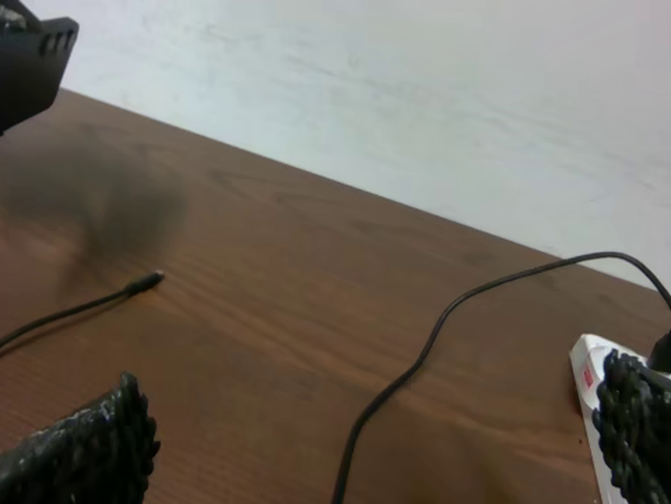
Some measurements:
The spot at pixel 168,343 is more remote from the camera than the spot at pixel 474,480 by 51 millimetres.
The distance separating the spot at pixel 474,480 and the spot at pixel 168,343 is roughly 225 millimetres.
Looking through the camera, the spot at pixel 236,304 is about 378 millimetres away.
The z-distance from the camera to the spot at pixel 78,307 is 340 millimetres.
